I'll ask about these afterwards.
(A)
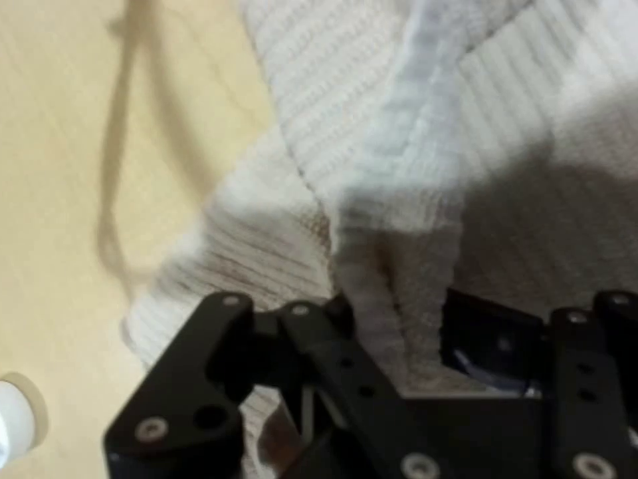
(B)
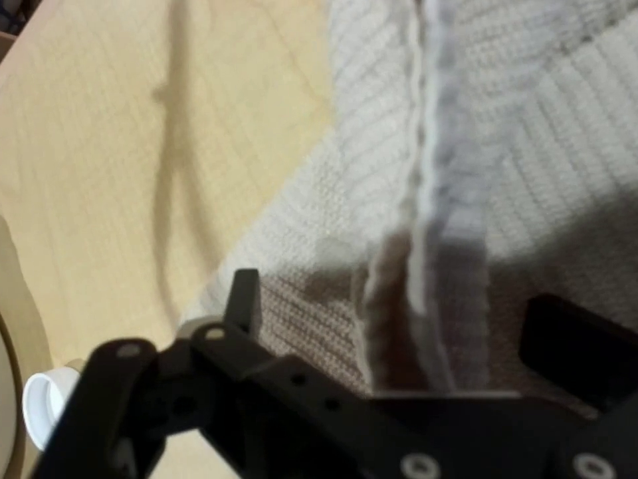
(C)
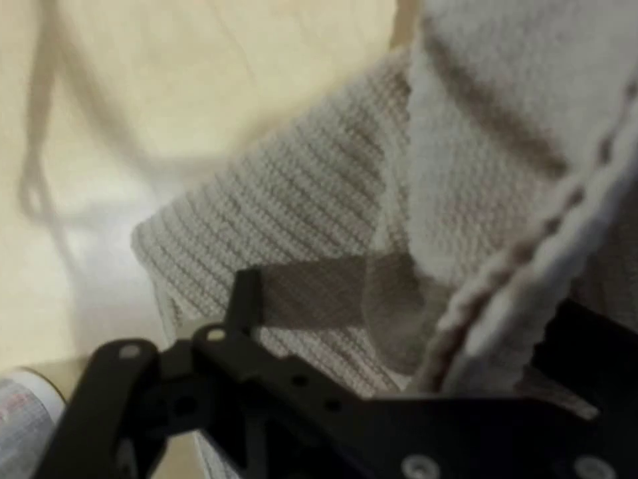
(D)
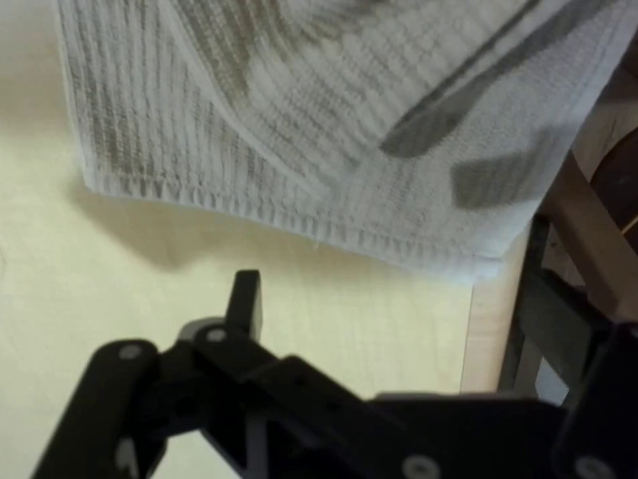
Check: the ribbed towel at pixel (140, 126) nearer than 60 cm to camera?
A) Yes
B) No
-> A
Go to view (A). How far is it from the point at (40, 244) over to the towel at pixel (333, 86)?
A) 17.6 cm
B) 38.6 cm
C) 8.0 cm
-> A
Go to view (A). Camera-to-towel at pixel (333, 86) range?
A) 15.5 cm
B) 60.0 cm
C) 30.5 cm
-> A
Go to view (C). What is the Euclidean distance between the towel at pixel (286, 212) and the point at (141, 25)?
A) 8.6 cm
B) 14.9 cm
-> A
